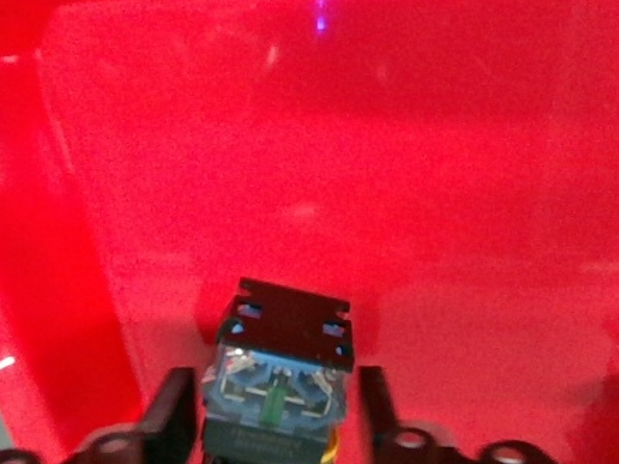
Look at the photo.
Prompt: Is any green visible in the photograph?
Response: Yes, there is.

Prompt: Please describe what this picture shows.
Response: A small component with a dark top and a clear body sits between two black gripper fingers, against the smooth interior of a red plastic container.

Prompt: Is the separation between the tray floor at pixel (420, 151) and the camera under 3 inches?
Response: no

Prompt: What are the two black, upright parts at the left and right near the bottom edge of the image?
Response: The fingers of a gripper.

